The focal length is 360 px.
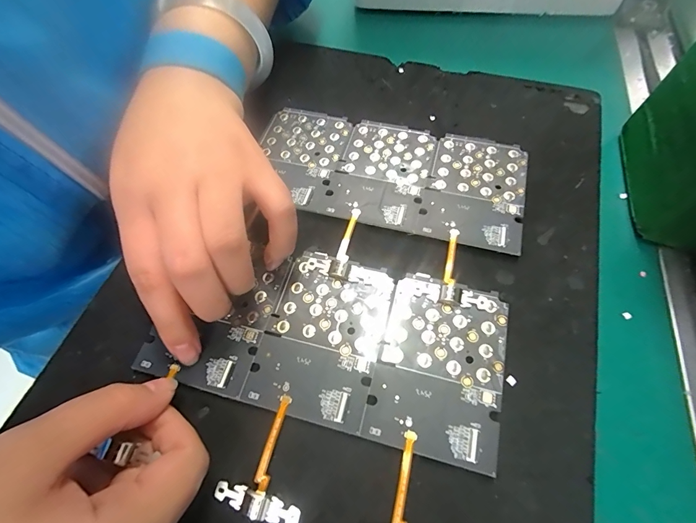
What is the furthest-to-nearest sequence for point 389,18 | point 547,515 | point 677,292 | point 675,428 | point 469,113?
point 389,18
point 469,113
point 677,292
point 675,428
point 547,515

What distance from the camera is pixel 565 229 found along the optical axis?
0.200m

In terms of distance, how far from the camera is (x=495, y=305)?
0.569 feet

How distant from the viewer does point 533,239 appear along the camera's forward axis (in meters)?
0.197

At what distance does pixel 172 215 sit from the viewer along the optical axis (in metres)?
0.145

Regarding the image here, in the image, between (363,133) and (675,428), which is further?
(363,133)

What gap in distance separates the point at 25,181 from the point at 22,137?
0.021m

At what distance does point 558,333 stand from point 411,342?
71mm

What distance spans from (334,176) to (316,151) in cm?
2.6

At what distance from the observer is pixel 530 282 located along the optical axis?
0.187 meters

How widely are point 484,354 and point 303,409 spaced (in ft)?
0.281

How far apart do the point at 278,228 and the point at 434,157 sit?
0.116 m

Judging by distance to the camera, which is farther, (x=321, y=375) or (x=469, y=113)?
(x=469, y=113)

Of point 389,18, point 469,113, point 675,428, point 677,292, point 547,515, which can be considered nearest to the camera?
point 547,515

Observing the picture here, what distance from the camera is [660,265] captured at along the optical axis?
0.637ft

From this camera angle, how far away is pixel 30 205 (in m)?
0.165

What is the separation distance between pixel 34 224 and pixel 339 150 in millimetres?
166

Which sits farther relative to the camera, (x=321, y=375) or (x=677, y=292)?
(x=677, y=292)

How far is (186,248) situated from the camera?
0.463 ft

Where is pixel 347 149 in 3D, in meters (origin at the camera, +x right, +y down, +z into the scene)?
(-0.001, -0.072, 0.232)

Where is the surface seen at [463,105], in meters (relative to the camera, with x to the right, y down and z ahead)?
(0.081, -0.110, 0.253)

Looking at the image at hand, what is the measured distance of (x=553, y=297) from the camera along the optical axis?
181 mm

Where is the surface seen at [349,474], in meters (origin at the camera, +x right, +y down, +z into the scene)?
(0.001, 0.088, 0.149)
